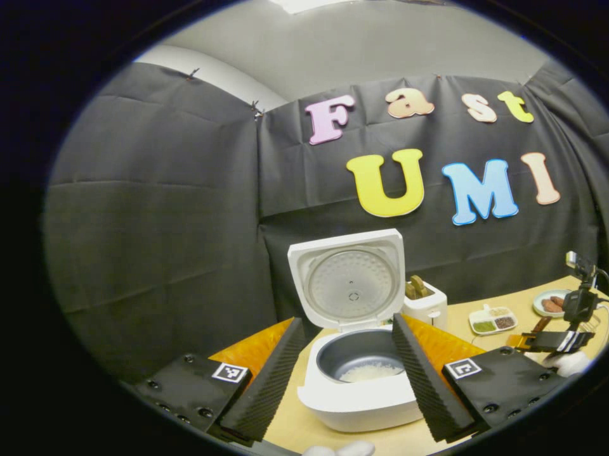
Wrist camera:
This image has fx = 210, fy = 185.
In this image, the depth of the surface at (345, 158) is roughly 37.8 inches.
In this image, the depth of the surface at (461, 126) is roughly 26.1 inches.
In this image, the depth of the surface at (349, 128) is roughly 37.8 inches.
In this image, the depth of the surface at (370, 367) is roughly 15.3 inches.
